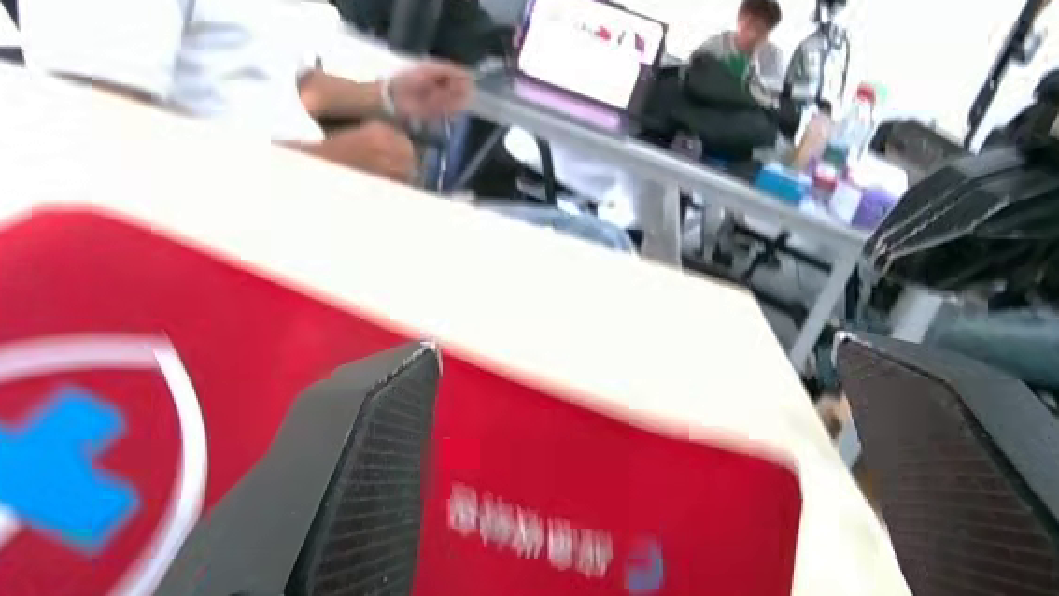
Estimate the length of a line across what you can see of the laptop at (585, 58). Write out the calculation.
Real size: about 27.9 cm
Edge pixels: (519, 35), (651, 82)
Size in pixels = sqrt((651 - 519)^2 + (82 - 35)^2) = 140 px
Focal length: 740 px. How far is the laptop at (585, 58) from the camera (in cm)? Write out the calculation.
Distance = focal length * real size / size in pixels = 740 * 27.9 / 140 = 147.5 cm
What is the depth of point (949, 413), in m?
0.08
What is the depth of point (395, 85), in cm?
107.0
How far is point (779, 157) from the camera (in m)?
1.36
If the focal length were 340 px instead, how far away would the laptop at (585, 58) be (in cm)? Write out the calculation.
Distance = focal length * real size / size in pixels = 340 * 27.9 / 140 = 67.8 cm
